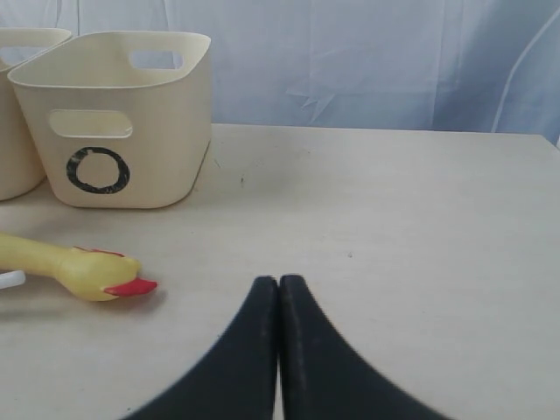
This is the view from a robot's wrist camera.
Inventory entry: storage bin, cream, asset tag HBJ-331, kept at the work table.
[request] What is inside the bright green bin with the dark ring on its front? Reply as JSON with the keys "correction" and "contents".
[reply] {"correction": "The bin with the dark ring on its front is cream, not bright green.", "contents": "can't be seen from this angle"}
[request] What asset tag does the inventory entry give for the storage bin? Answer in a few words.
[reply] Asset tag HBJ-331
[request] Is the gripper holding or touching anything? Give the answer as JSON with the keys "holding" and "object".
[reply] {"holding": false, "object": null}
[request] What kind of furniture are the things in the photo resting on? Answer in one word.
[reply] Table
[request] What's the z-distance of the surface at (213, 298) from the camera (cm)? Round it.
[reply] The depth is 37 centimetres.
